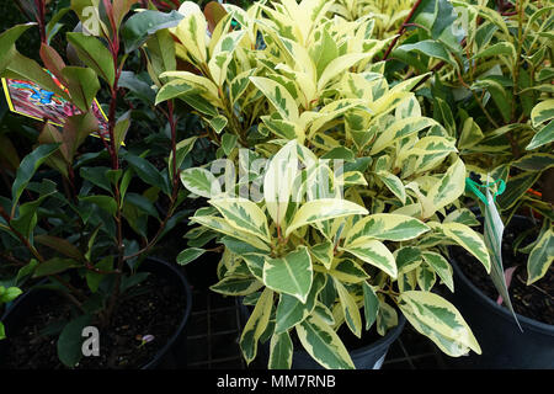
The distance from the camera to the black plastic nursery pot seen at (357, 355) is 57.1 centimetres.
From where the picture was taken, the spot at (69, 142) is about 54.0 centimetres away.
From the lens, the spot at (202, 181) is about 52.7 centimetres away.
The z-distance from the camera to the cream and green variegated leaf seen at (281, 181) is 44.0 centimetres.
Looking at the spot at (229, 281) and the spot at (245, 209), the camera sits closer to the spot at (245, 209).
